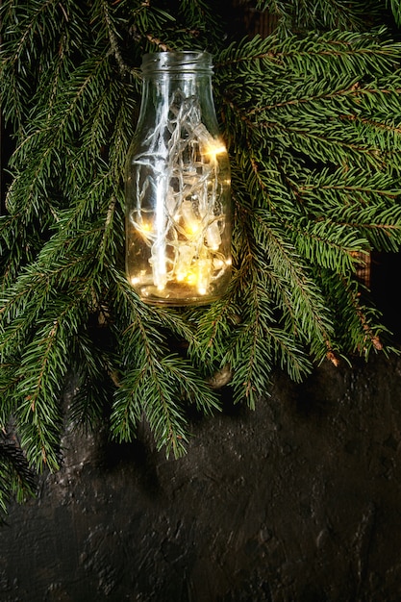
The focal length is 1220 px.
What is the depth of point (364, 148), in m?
0.782
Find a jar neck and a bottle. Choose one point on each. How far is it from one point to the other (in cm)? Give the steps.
Jar neck: pixel (177, 63), depth ≈ 75.3 cm
Bottle: pixel (177, 186), depth ≈ 75.7 cm
Difference in the image plane ≈ 7.5 cm
Depth difference = 75.7 - 75.3 = 0.4 cm
Straight-line distance = √(difference in the image plane² + depth difference²) = √(7.5² + 0.4²) = 7.5 cm
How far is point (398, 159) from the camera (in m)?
0.779
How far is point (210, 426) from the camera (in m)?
0.997
